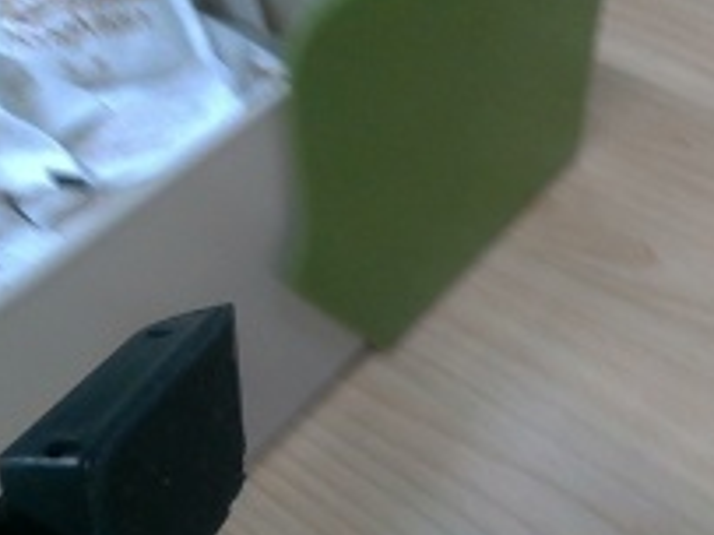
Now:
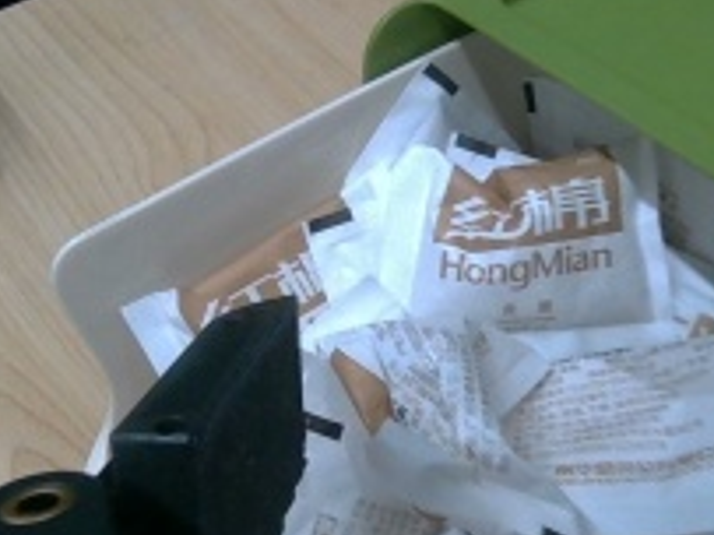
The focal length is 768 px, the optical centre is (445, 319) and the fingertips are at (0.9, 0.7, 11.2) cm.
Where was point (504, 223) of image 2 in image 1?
out of view
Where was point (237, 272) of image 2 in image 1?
out of view
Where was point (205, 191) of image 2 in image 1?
out of view
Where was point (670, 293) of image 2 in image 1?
[211, 46]
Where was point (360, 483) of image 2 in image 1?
out of view
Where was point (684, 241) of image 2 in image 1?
[222, 10]
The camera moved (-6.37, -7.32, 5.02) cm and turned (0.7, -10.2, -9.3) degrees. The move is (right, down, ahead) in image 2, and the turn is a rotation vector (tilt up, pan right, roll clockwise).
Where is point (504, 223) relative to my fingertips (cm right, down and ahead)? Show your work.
Same point in image 1: out of view, so can't triangulate
Estimated depth ≈ 16.0 cm
Right of the camera = (x − centre x) × depth ÷ focal length = (504 − 445) × 16.0 ÷ 768 = 1.2 cm
Down from the camera = (y − centre y) × depth ÷ focal length = (223 − 319) × 16.0 ÷ 768 = -2.0 cm
From the fingertips = (right, down, depth) − fingertips = (1.2, -2.0, 16.0) − (0.9, 0.7, 11.2) = (0.3, -2.7, 4.8) cm
Would the fingertips close on that exact spot? no
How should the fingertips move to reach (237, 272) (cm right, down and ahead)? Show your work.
Same point in image 1: out of view, so can't triangulate
Estimated depth ≈ 16.8 cm
Right of the camera = (x − centre x) × depth ÷ focal length = (237 − 445) × 16.8 ÷ 768 = -4.5 cm
Down from the camera = (y − centre y) × depth ÷ focal length = (272 − 319) × 16.8 ÷ 768 = -1.0 cm
From the fingertips = (right, down, depth) − fingertips = (-4.5, -1.0, 16.8) − (0.9, 0.7, 11.2) = (-5.4, -1.7, 5.6) cm
Would the fingertips close on that exact spot? no
